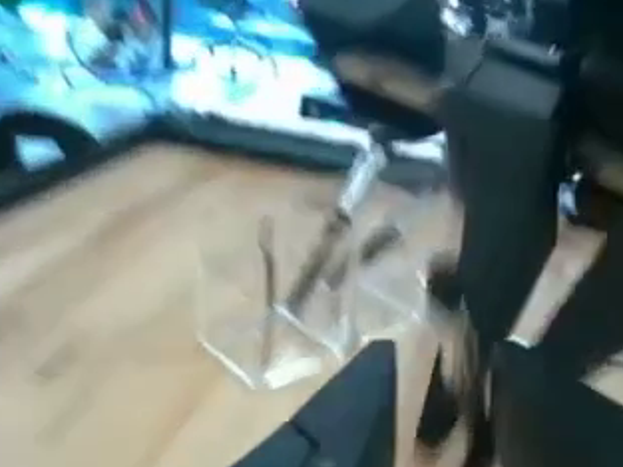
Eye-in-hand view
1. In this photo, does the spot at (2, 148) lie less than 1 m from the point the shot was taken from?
yes
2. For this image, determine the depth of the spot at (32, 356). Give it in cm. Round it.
about 35 cm
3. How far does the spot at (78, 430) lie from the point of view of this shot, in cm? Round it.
about 30 cm
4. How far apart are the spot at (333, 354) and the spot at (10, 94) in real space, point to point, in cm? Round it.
about 401 cm
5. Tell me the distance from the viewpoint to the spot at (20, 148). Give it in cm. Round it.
about 60 cm
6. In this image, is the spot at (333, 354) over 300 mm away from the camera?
yes
